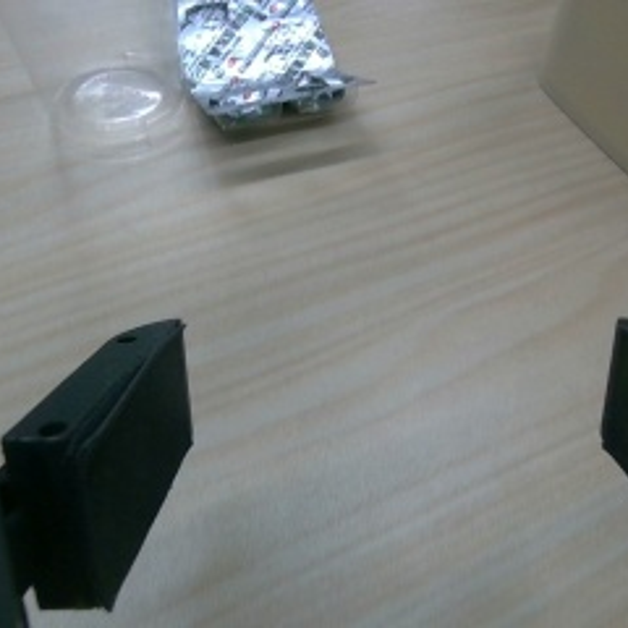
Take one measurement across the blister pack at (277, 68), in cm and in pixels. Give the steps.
True size ≈ 5.7 cm
Endpoints: (181, 68), (338, 68)
Apparent size = 338 - 181 = 157 px
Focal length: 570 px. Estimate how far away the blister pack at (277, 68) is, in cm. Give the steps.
Depth = focal length · true size / apparent size = 570 · 5.7 / 157 = 20.7 cm
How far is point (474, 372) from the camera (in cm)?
15.5
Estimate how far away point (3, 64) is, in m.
0.217
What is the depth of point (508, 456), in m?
0.143
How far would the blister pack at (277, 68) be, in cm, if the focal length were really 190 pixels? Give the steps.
Depth = focal length · true size / apparent size = 190 · 5.7 / 157 = 6.9 cm
